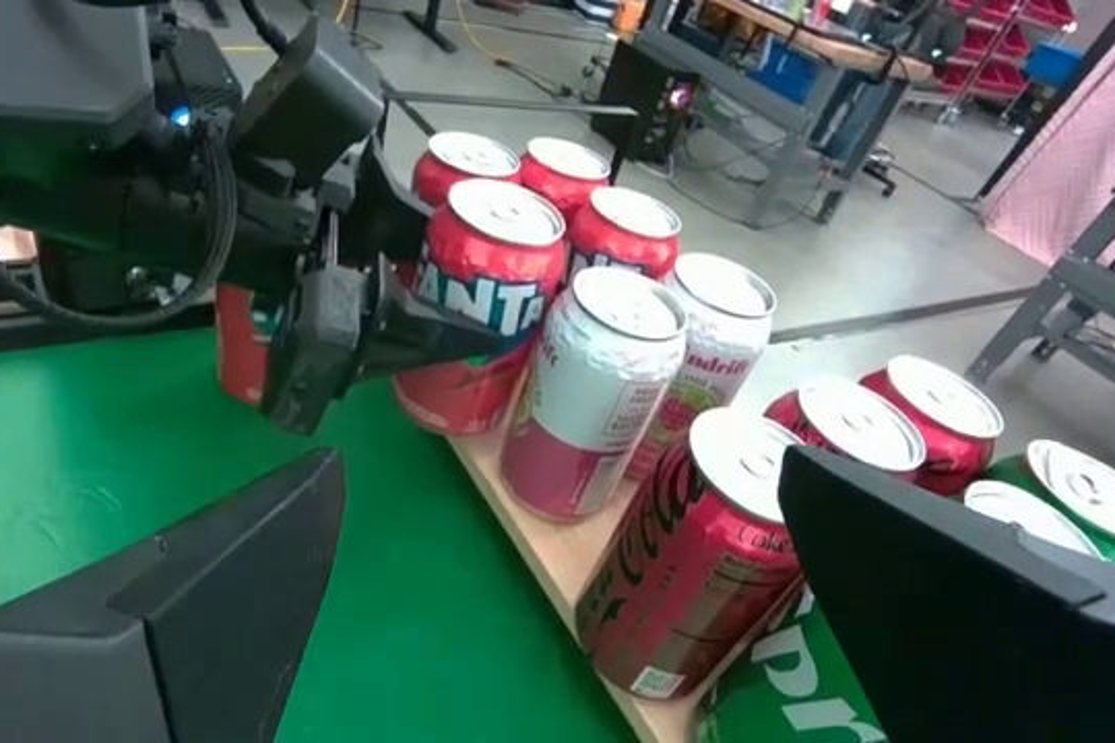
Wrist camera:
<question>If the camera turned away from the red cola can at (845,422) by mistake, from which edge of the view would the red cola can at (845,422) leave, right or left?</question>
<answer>right</answer>
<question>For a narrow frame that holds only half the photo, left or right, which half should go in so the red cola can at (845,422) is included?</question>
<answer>right</answer>
